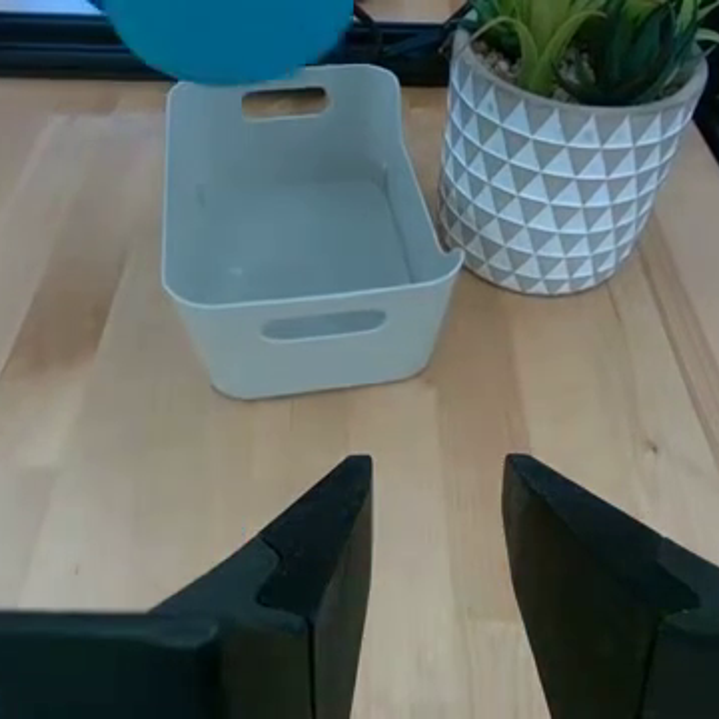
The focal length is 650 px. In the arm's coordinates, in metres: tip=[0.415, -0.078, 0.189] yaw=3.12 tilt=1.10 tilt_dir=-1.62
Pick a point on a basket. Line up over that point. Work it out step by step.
Basket: at (310, 240)
Where the gripper would land: below the picture
Gap right in the picture ≈ -0.044 m
Gap up in the picture ≈ 0.284 m
Picture right, in the arm's axes = (cos(yaw), sin(yaw)) = (cos(3.12), sin(3.12)) = (-1.000, 0.022)
Picture up, in the arm's axes = (-sin(yaw), cos(yaw)) = (-0.022, -1.000)
Move = gap right × picture right + gap up × picture up = -0.044 × (-1.000, 0.022) + 0.284 × (-0.022, -1.000) = (0.038, -0.285) m
New position = tip + move = (0.415, -0.078) + (0.038, -0.285) = (0.453, -0.363) m
Length of the move = √(0.038² + (-0.285)²) = 0.288 m
Lined up before moving (within 0.02 m)? 0.288 ≥ 0.02, so no
